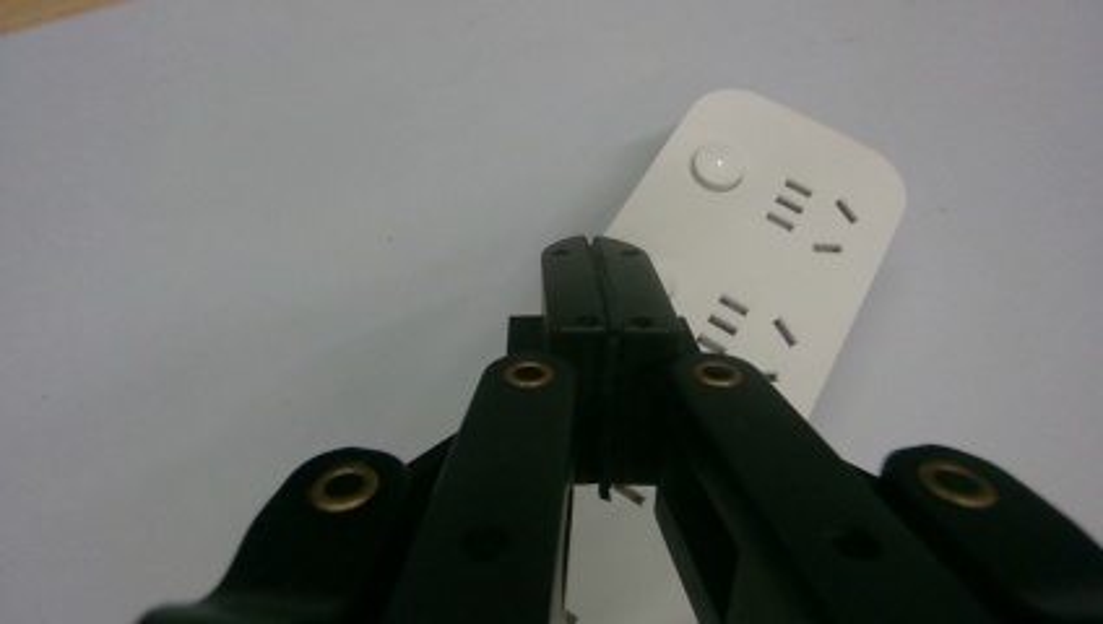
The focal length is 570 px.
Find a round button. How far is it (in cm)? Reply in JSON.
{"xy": [719, 159], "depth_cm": 16.3}
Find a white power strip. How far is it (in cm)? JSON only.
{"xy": [763, 209], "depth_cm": 15.9}
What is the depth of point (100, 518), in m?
0.16
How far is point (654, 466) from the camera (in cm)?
8.6
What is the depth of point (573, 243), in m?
0.12
